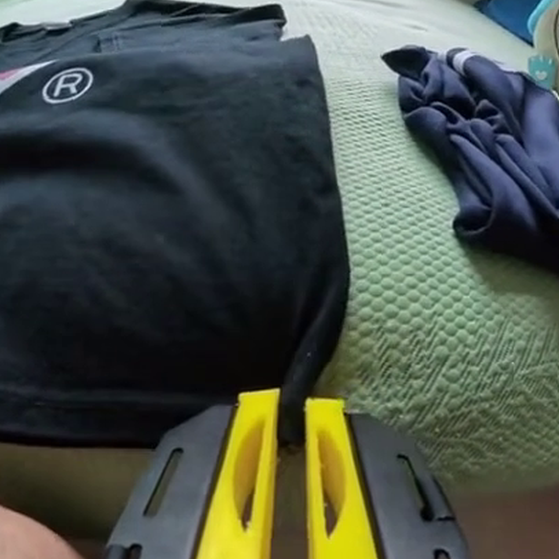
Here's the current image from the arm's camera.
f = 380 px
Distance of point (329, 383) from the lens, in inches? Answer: 6.7
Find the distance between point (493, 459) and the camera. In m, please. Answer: 0.183
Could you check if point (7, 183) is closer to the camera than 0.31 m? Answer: yep
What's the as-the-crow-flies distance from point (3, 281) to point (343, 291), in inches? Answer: 6.4
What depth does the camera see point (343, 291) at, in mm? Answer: 180
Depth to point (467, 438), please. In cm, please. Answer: 17.8
